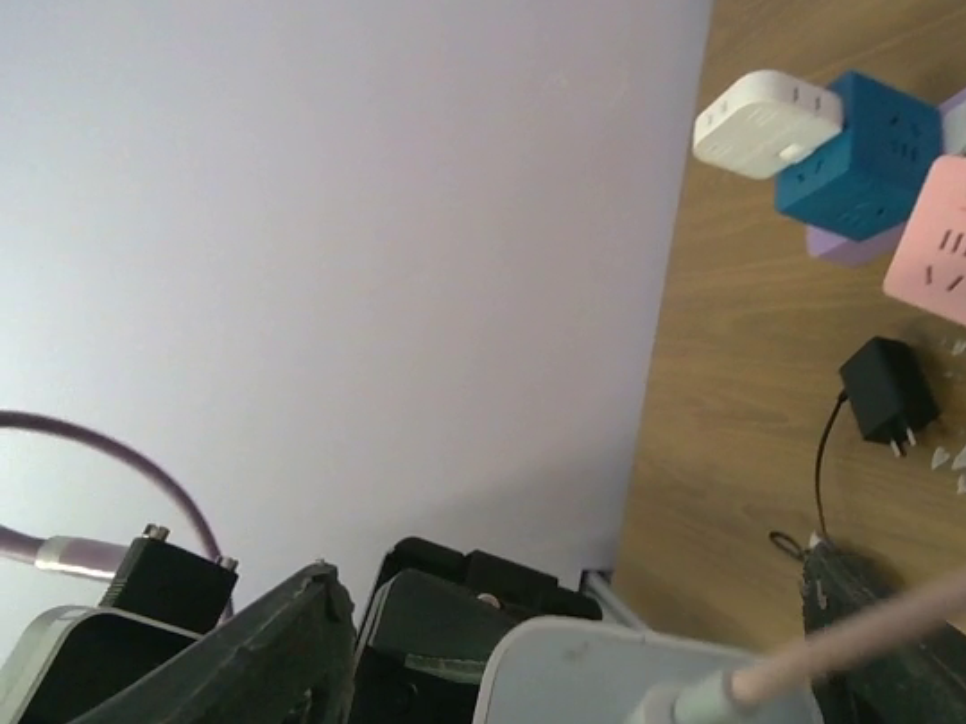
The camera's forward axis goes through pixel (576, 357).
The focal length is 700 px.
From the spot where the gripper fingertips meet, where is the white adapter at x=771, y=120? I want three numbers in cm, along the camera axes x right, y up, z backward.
(9.2, 14.5, -23.5)
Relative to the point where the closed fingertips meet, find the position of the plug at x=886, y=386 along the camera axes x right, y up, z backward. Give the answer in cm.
(16.4, 1.8, -27.5)
